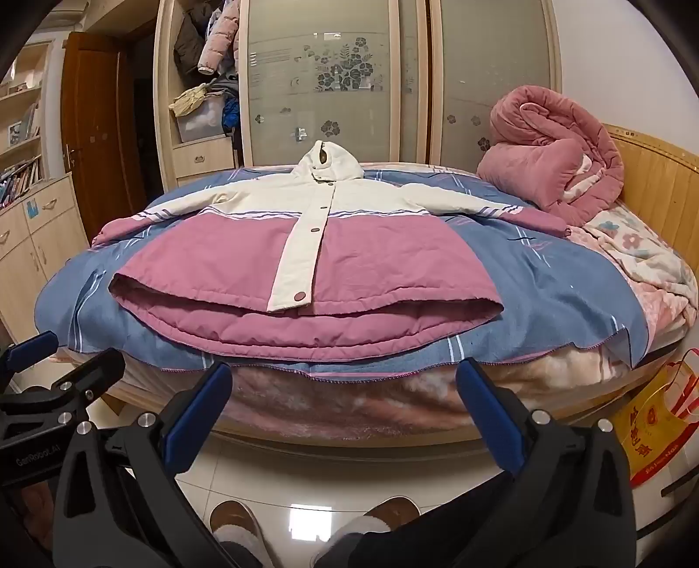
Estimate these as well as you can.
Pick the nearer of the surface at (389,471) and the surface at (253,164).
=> The surface at (389,471).
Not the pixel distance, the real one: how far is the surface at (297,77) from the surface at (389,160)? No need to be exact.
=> 66 cm.
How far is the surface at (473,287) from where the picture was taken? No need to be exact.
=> 31 cm.
